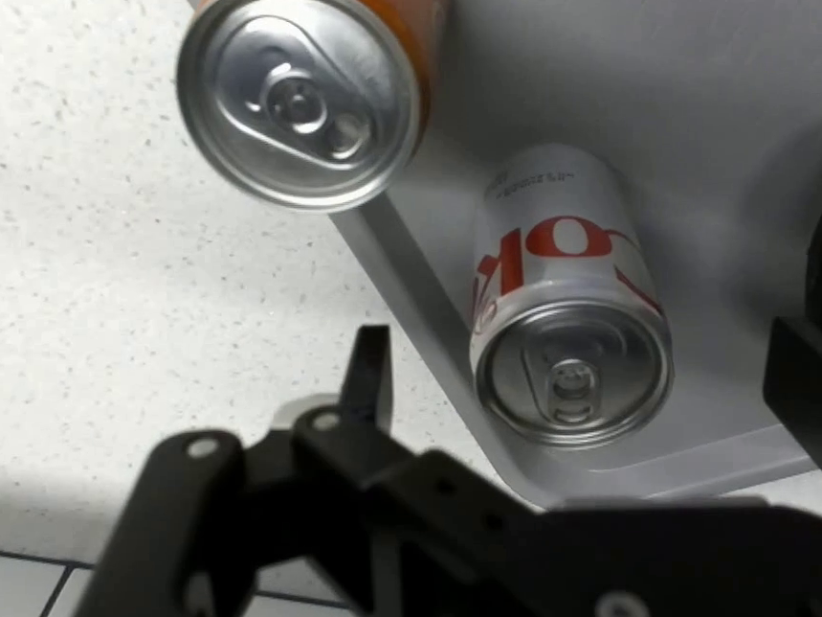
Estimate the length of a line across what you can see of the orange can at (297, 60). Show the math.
Actual size ≈ 5.4 cm
Edge pixels: (184, 41), (434, 84)
Size in the image = √((434 − 184)² + (84 − 41)²) = 254 px
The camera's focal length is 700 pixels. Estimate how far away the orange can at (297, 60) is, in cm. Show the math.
Depth = focal length × actual size / size in the image = 700 × 5.4 / 254 = 14.9 cm
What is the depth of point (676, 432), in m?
0.349
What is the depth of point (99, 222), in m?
0.298
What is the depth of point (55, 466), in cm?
38.6
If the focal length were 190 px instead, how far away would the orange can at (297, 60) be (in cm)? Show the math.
Depth = focal length × actual size / size in the image = 190 × 5.4 / 254 = 4.0 cm
